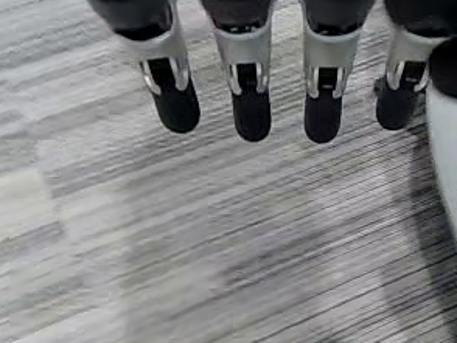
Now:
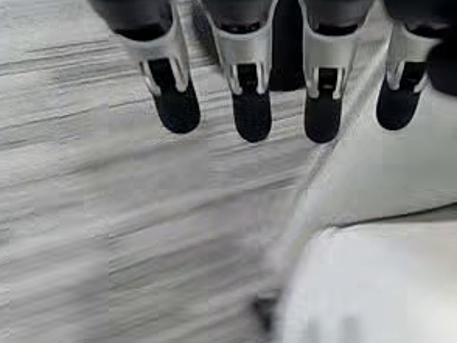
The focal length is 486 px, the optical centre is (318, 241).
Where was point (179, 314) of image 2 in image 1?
hidden
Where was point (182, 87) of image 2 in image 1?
on the gripper
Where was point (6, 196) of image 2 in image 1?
out of view
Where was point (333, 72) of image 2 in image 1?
on the gripper
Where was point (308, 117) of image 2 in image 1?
on the gripper
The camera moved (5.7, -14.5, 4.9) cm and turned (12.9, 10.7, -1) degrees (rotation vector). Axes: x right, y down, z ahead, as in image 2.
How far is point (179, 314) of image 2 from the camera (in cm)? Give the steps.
Match in image 1: hidden, so can't triangulate
Estimated depth ~ 58.9 cm
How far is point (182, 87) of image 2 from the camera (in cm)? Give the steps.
Match in image 1: it moves with the camera, so can't triangulate
Estimated depth ~ 16.2 cm
